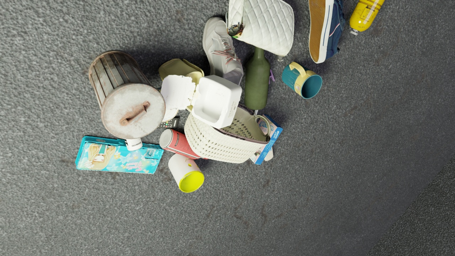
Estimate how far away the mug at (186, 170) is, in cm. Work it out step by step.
Edge pixels: (175, 153), (194, 191)
Real size ~ 13.1 cm
Size in pixels = sqrt((194 - 175)**2 + (191 - 153)**2) = 42 px
Focal length ~ 330 px
Depth = focal length * real size / size in pixels = 330 * 13.1 / 42 = 102.9 cm
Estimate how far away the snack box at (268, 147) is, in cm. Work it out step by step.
Edge pixels: (267, 115), (258, 164)
Real size ~ 17.4 cm
Size in pixels = sqrt((267 - 258)**2 + (164 - 115)**2) = 50 px
Depth = focal length * real size / size in pixels = 330 * 17.4 / 50 = 114.8 cm
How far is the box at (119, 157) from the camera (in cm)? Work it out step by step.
Edge pixels: (77, 152), (161, 157)
Real size ~ 23.7 cm
Size in pixels = sqrt((161 - 77)**2 + (157 - 152)**2) = 84 px
Depth = focal length * real size / size in pixels = 330 * 23.7 / 84 = 93.1 cm
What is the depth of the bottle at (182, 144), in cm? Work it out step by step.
Edge pixels: (159, 143), (200, 157)
Real size ~ 13.5 cm
Size in pixels = sqrt((200 - 159)**2 + (157 - 143)**2) = 43 px
Depth = focal length * real size / size in pixels = 330 * 13.5 / 43 = 103.6 cm
